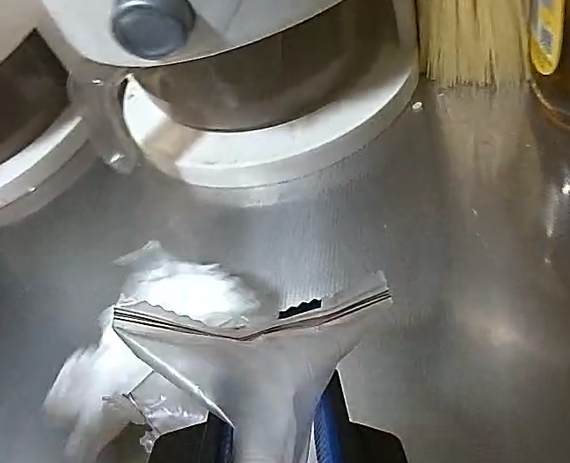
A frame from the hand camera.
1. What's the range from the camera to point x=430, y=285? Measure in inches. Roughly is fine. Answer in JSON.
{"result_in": 7}
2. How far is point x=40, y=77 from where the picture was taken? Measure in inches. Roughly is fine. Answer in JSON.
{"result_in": 10}
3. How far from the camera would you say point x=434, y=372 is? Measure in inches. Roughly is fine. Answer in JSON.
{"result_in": 7}
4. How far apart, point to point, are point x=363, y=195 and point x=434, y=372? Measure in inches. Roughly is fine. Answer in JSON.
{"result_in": 3}
